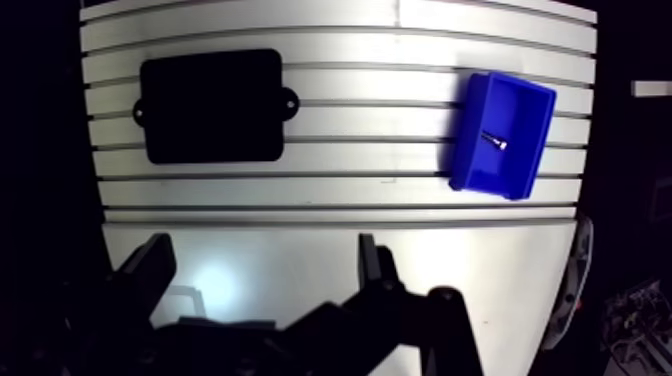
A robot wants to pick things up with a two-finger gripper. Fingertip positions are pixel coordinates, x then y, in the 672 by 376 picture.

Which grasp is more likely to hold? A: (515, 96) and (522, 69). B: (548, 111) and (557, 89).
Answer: A

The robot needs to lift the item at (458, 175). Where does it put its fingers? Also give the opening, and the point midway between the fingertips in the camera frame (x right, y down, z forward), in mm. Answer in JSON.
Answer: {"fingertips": [[484, 149], [495, 126]], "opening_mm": 37, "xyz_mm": [226, -86, 513]}

